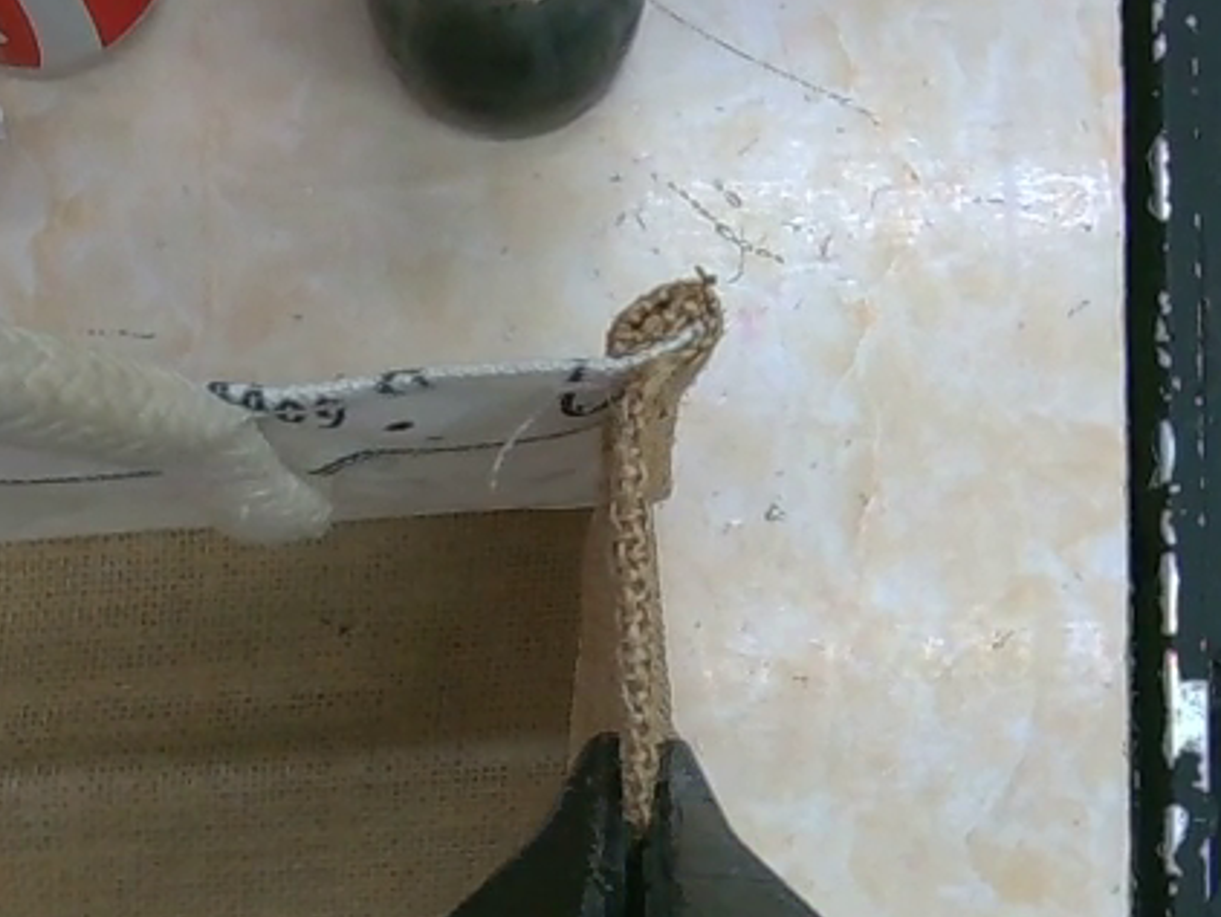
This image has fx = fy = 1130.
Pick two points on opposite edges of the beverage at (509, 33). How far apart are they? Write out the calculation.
Actual size ≈ 5.4 cm
Edge pixels: (380, 33), (632, 33)
Apparent size = 632 − 380 = 252 px
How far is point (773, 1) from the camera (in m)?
0.262
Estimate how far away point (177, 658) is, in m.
0.247
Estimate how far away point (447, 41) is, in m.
0.223
